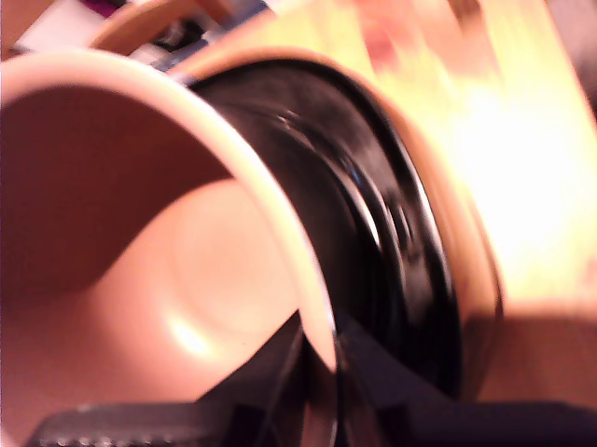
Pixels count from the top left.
camera range to point (345,353) ... 4 inches
estimated depth of point (389,418) ... 3 inches
point (298,351)/point (386,392) closer to camera ... Point (386,392)
camera depth of point (343,349) ... 4 inches
sensor-to-point (362,391) distance ... 3 inches
camera depth of point (264,393) ... 3 inches
